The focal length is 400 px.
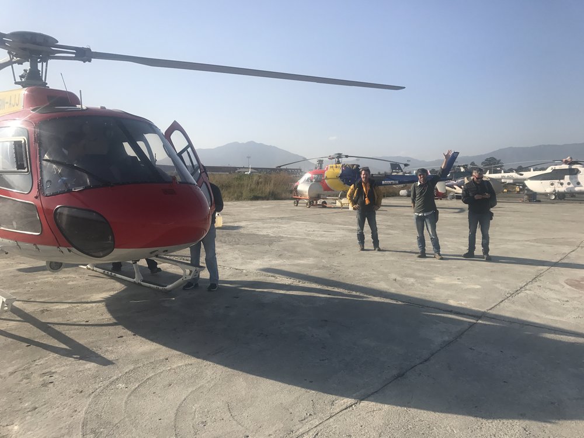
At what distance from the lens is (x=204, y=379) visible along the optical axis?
3020mm

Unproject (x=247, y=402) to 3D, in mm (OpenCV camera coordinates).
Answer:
(-301, 1236, 2711)

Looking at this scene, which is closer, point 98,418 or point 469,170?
point 98,418

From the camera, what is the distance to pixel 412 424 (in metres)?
2.46

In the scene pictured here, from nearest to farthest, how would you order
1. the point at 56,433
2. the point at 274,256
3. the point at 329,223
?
the point at 56,433 → the point at 274,256 → the point at 329,223

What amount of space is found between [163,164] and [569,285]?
5.56 m

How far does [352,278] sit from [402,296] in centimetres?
103

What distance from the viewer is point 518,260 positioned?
7.29m

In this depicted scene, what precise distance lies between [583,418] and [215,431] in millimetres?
2272

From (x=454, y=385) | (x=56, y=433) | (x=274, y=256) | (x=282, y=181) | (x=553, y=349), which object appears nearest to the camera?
(x=56, y=433)

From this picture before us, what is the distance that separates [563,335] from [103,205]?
4.36 m

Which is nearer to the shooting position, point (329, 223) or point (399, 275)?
point (399, 275)

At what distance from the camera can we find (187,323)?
4.21 metres

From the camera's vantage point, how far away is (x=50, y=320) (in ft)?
14.0

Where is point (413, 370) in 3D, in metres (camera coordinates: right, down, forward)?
(0.95, 1.18, 3.15)

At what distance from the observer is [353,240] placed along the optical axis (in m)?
9.42

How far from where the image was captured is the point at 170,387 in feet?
9.54

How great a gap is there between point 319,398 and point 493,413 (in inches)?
43.7

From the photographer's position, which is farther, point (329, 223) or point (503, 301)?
point (329, 223)

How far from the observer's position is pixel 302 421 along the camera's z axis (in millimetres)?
2492

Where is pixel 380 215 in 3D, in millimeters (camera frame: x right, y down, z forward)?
(3357, -122, 15289)

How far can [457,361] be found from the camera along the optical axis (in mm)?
3314

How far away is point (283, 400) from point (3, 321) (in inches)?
130
